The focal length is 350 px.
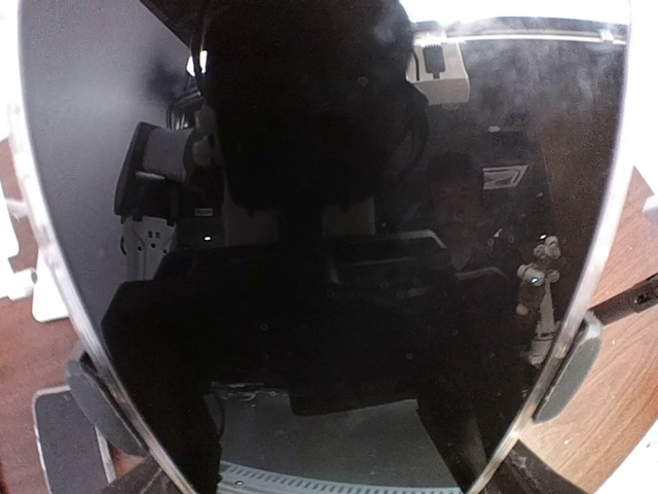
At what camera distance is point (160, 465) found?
6.1 cm

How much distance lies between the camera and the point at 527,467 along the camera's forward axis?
0.06 m

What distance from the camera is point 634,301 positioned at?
16.2cm

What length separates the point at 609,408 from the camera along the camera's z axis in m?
0.26

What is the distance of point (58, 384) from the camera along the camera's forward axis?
0.23 meters

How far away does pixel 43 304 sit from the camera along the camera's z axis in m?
0.25

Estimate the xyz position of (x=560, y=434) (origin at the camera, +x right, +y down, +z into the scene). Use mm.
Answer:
(206, 164, 246)

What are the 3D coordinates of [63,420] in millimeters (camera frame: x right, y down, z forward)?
(-231, 137, 205)

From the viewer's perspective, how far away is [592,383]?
267 millimetres

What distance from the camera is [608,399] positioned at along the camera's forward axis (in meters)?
0.26

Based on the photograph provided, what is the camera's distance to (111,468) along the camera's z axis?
7.91 inches
